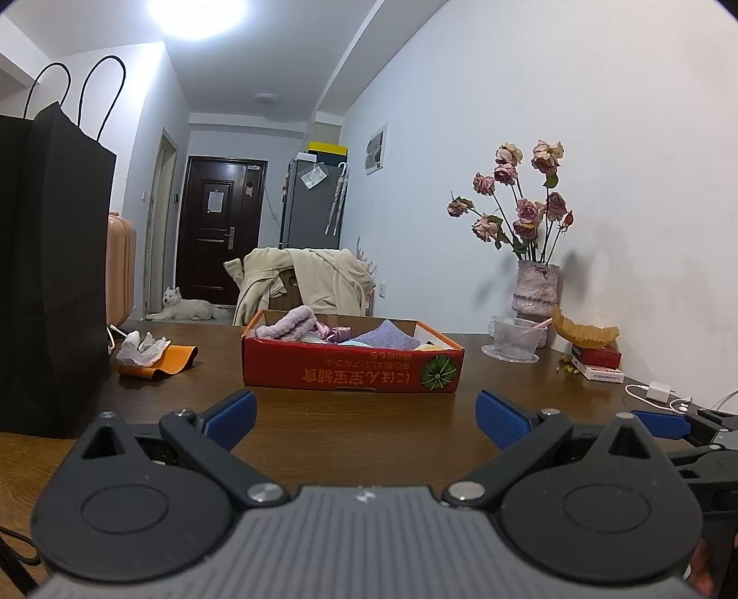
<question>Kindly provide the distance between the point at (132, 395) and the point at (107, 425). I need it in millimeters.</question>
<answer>Approximately 379 millimeters.</answer>
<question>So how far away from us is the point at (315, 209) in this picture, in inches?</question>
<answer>Approximately 125.4 inches.</answer>
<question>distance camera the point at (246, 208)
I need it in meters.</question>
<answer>Approximately 4.513 meters.</answer>
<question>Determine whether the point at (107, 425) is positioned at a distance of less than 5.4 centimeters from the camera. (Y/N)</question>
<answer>N.</answer>
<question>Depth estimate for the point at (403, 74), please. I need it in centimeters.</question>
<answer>Approximately 201.5 centimeters.</answer>
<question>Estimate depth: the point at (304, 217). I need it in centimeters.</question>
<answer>Approximately 317.2 centimeters.</answer>
